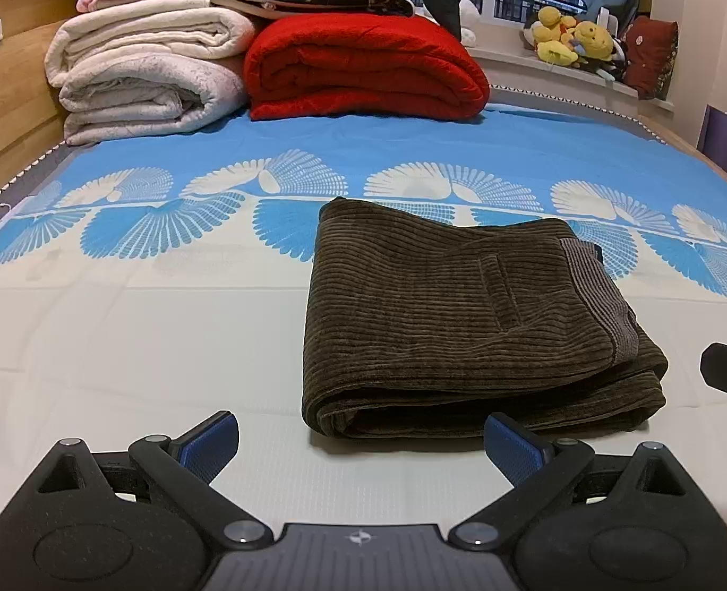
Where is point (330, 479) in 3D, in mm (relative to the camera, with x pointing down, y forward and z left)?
(129, 257, 24)

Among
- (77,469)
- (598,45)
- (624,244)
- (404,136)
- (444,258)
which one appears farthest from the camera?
(598,45)

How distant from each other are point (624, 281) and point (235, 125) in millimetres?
867

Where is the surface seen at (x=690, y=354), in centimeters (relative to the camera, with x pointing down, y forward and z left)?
(6.2, 34.5, -38.7)

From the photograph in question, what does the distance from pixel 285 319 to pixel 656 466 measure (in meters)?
0.342

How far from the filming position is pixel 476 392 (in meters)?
0.245

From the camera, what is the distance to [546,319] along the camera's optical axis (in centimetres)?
28.4

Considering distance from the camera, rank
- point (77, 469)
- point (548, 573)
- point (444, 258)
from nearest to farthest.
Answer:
1. point (548, 573)
2. point (77, 469)
3. point (444, 258)

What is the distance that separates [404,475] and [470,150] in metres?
0.670

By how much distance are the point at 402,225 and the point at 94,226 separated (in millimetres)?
496

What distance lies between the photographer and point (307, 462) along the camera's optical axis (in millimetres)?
267

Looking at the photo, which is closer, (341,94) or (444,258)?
(444,258)

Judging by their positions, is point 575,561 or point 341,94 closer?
point 575,561

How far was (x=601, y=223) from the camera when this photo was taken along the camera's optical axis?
1.814 ft

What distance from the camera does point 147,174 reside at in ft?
2.184

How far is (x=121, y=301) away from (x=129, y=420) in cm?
17.0

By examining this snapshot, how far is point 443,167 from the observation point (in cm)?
67.2

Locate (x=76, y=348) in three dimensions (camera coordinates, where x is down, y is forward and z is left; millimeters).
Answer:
(51, 339, 307)

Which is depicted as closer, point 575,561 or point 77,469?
point 575,561

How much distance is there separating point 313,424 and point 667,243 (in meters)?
0.644

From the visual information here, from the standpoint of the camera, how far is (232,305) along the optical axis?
1.293 ft

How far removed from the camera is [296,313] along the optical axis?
387 mm

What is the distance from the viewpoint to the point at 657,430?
27.5cm
